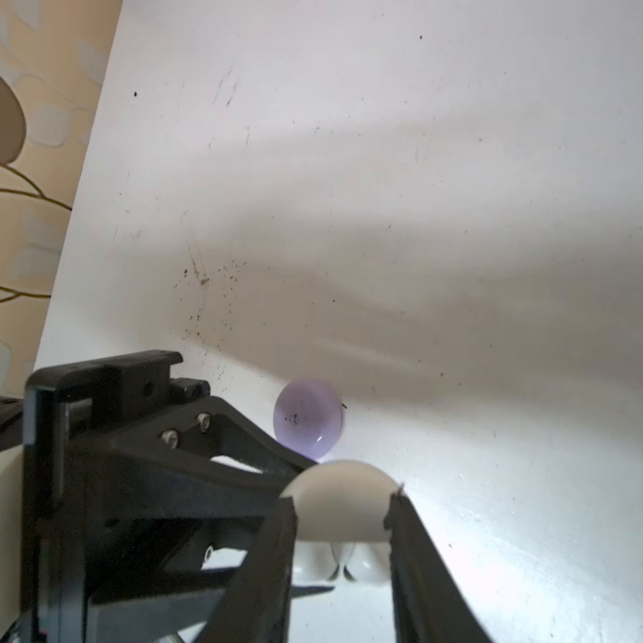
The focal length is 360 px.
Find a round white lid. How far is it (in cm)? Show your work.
Location: (342, 484)
Endpoints: (340, 461), (341, 577)
Span in the image = sqrt((341 - 340)^2 + (577 - 461)^2) = 116 px
Real span ≈ 3.6 cm
Depth = focal length * real span / span in the image = 360 * 3.6 / 116 = 11.2 cm
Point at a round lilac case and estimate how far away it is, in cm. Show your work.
Location: (307, 417)
Endpoints: (276, 401), (341, 432)
Span in the image = sqrt((341 - 276)^2 + (432 - 401)^2) = 72 px
Real span ≈ 4.7 cm
Depth = focal length * real span / span in the image = 360 * 4.7 / 72 = 23.5 cm
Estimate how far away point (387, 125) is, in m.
0.249
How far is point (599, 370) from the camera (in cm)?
16.6
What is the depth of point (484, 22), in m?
0.222
